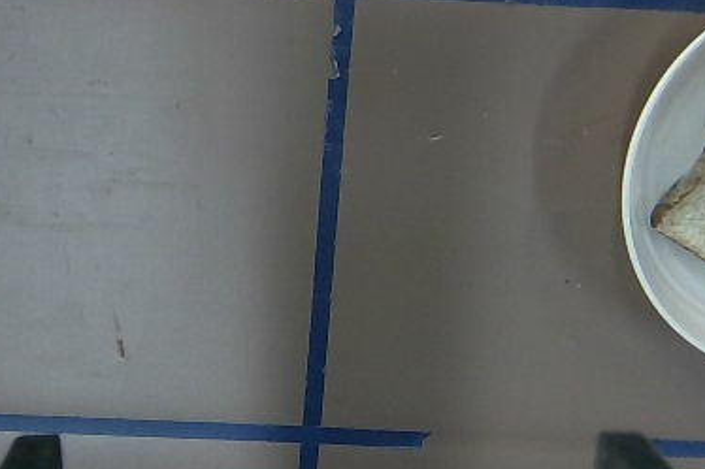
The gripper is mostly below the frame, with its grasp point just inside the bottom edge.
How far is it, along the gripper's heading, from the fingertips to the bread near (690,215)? 10.8 inches
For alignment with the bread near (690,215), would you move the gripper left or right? right
